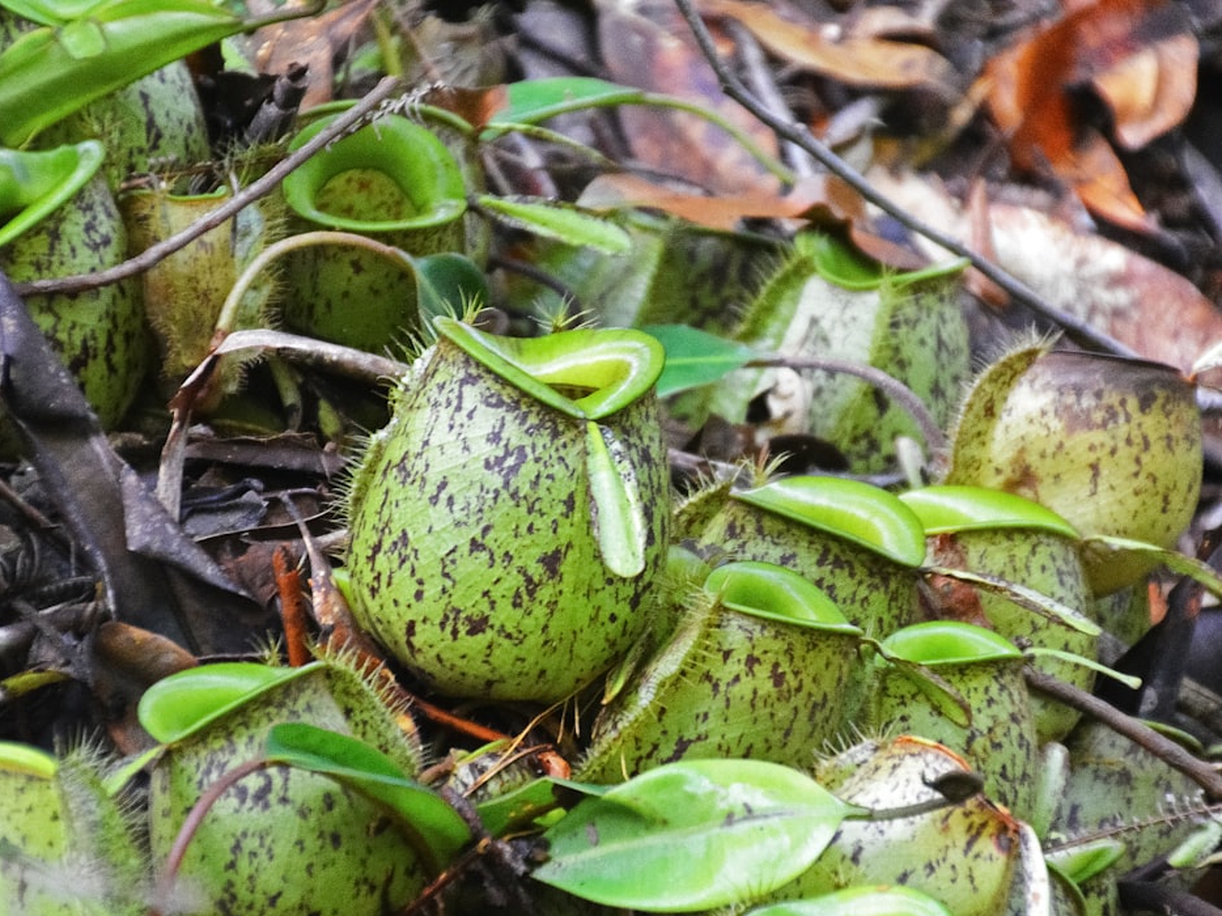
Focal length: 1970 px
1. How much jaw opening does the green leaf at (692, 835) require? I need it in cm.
~2 centimeters.
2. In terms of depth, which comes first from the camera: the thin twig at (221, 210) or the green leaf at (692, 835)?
The green leaf.
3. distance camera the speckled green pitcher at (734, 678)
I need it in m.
~0.32 meters.
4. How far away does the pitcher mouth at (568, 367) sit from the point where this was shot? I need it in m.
~0.33 meters.
